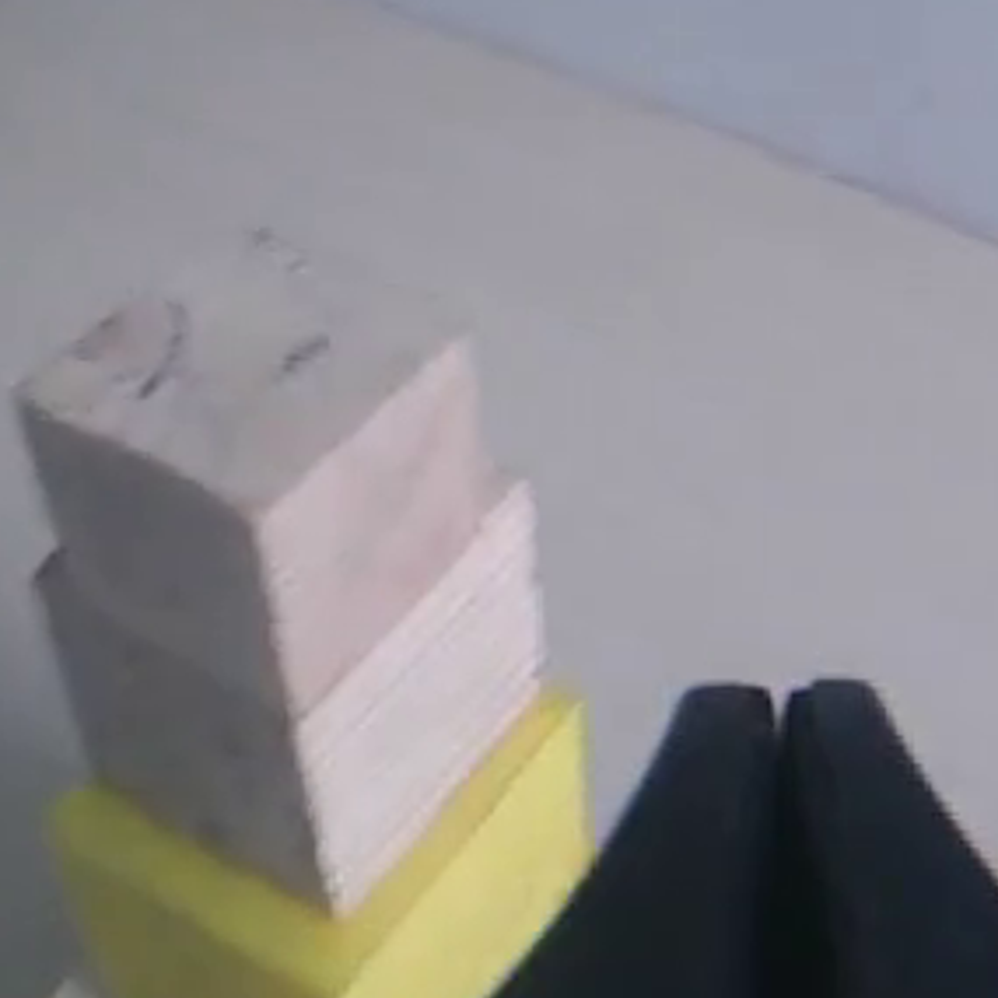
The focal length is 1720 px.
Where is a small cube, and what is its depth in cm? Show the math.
Position in the image: (260, 460)
Edge pixels: (108, 604), (410, 302)
Span in the image = √((410 − 108)² + (604 − 302)²) = 427 px
True span ≈ 5.6 cm
Depth = focal length × true span / span in the image = 1720 × 5.6 / 427 = 22.6 cm
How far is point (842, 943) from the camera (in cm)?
8.2
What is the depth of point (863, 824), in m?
0.094
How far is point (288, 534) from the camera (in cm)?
20.5
